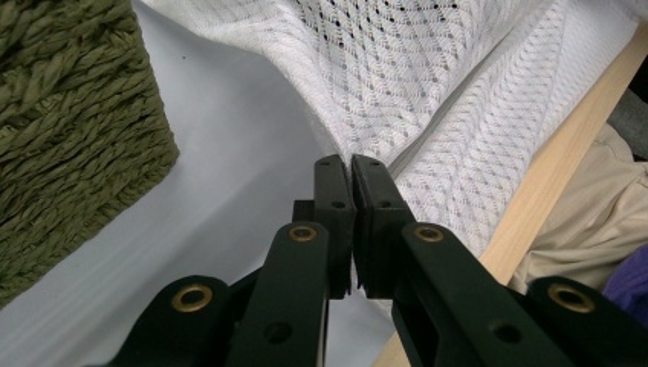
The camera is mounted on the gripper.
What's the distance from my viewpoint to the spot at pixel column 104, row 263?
136 millimetres
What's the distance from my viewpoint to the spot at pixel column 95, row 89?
86 millimetres
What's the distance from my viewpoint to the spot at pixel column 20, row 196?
96 millimetres
